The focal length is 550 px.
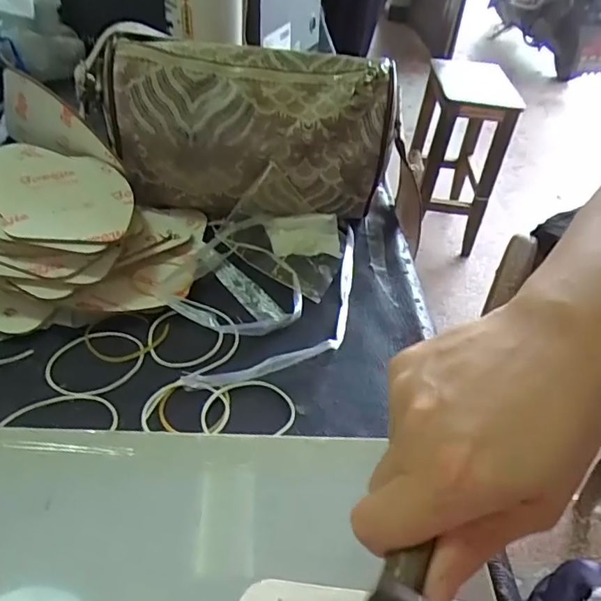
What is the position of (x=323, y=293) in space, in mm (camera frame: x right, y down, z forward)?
(18, -6, 436)

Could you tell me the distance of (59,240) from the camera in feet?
1.179

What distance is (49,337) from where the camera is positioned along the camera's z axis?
37.6 centimetres

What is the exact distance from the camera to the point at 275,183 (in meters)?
0.453

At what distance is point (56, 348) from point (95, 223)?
0.088m

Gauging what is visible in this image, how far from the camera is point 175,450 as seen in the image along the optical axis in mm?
297

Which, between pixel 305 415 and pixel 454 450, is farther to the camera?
pixel 305 415

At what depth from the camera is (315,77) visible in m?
0.439

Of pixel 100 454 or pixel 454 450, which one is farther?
pixel 100 454

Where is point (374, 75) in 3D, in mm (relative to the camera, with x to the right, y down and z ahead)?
(57, -174, 428)

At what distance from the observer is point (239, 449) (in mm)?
302

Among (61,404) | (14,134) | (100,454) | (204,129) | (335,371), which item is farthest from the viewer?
(14,134)

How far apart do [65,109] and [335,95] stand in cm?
20.5

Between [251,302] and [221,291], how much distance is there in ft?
0.082

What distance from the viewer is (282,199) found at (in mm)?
469

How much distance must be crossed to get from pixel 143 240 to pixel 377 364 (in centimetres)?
20.2

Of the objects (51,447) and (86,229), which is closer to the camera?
(51,447)

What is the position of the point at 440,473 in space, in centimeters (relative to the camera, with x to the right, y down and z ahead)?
(4.8, 5.8, 18.7)

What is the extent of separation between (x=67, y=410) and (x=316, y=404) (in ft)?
0.501

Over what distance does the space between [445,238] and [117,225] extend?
1.640 m

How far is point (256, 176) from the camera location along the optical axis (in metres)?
0.451

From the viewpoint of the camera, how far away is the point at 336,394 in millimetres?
361

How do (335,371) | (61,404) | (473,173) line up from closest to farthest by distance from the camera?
(61,404) < (335,371) < (473,173)
